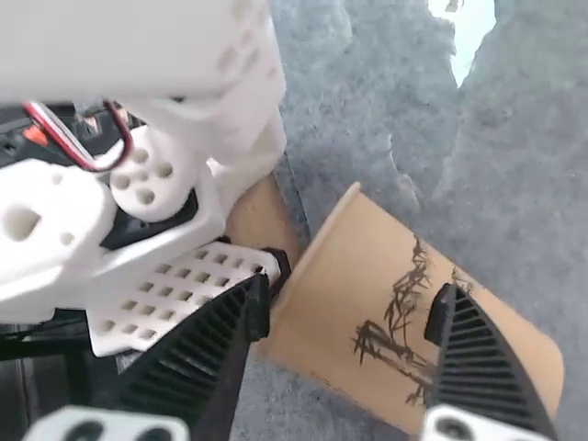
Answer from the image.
<question>What's the depth to the spot at <487, 204>?</question>
<answer>19.2 centimeters</answer>
<question>What's the depth to the spot at <45, 189>?</question>
<answer>14.0 centimeters</answer>
<question>What's the depth to the spot at <171, 280>?</question>
<answer>18.2 centimeters</answer>
<question>What's the depth to the spot at <134, 413>?</question>
<answer>7.7 centimeters</answer>
<question>What's the depth to the spot at <339, 351>?</question>
<answer>12.5 centimeters</answer>
<question>What's the depth to the spot at <320, 328>?</question>
<answer>12.3 centimeters</answer>
<question>is the spot at <474, 318> further away than 5 centimeters from cam</question>
<answer>Yes</answer>
